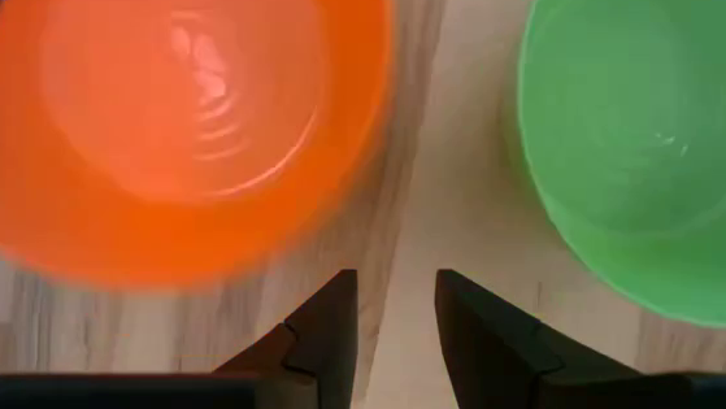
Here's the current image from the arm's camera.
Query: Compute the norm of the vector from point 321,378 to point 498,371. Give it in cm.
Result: 3 cm
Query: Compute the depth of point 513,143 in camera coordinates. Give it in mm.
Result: 140 mm
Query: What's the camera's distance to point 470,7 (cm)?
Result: 14 cm
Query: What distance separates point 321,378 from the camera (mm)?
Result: 59 mm
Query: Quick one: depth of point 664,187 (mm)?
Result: 150 mm
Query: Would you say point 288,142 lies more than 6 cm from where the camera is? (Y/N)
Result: Y
